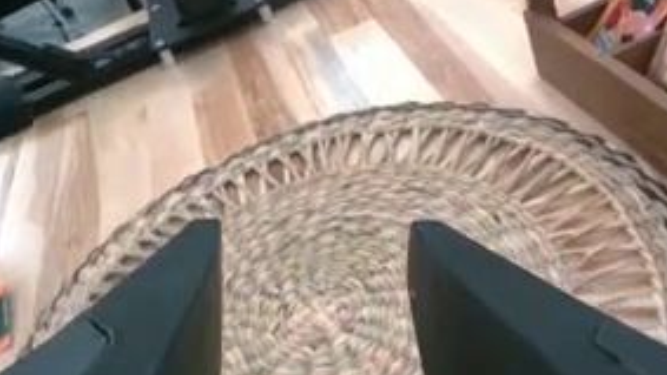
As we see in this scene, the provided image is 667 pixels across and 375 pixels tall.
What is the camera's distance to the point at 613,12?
46.9cm

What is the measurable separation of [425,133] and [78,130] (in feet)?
1.156

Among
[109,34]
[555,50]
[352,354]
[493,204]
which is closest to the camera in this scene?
[352,354]

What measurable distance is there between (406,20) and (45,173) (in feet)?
1.111

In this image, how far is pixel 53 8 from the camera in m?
1.061

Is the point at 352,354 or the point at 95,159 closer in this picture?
the point at 352,354

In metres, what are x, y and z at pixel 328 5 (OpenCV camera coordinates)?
(-0.006, -0.174, 0.725)

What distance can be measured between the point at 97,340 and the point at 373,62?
55.8cm

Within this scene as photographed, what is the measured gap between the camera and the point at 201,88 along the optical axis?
26.72 inches

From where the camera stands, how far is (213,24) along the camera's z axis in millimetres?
740

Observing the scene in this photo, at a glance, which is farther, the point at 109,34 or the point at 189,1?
the point at 109,34

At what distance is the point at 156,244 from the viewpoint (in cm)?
50.5

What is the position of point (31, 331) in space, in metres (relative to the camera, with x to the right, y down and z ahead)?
(-0.193, 0.092, 0.480)

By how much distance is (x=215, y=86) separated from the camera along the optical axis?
2.211 ft

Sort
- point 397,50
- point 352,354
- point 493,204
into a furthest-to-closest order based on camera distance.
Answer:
point 397,50 → point 493,204 → point 352,354

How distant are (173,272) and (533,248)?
1.103ft

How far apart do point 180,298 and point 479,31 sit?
0.547 m

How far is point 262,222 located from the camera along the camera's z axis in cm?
49.1

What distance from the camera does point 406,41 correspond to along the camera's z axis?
0.620m

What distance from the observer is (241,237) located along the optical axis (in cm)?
48.6

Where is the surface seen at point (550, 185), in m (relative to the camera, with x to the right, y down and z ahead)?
(0.116, -0.003, 0.436)

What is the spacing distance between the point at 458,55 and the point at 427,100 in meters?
0.057

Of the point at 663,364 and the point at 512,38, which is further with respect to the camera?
the point at 512,38
